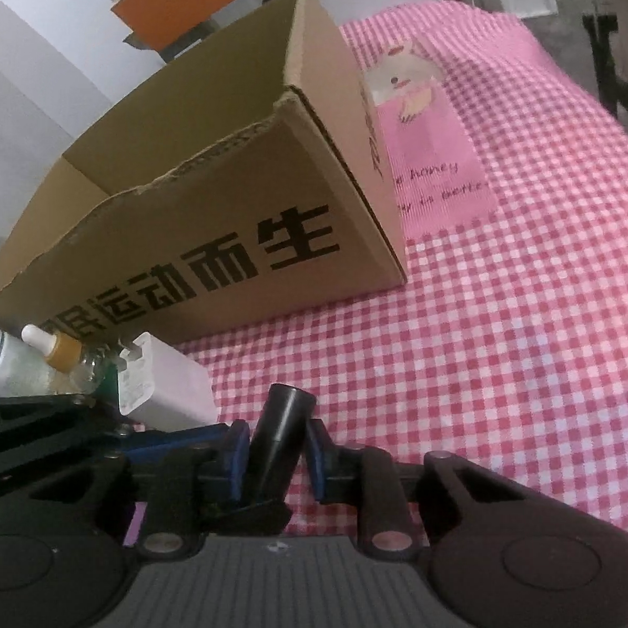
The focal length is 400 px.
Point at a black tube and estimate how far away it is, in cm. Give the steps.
Location: (276, 447)
Opposite edges: (258, 502), (295, 387)
Size in pixels = √((295 - 258)² + (502 - 387)²) = 121 px
Actual size ≈ 4.5 cm
Distance = focal length × actual size / size in pixels = 400 × 4.5 / 121 = 14.9 cm
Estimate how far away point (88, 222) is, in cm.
15.1
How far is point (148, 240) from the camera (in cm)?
16.1
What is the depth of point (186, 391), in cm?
19.6
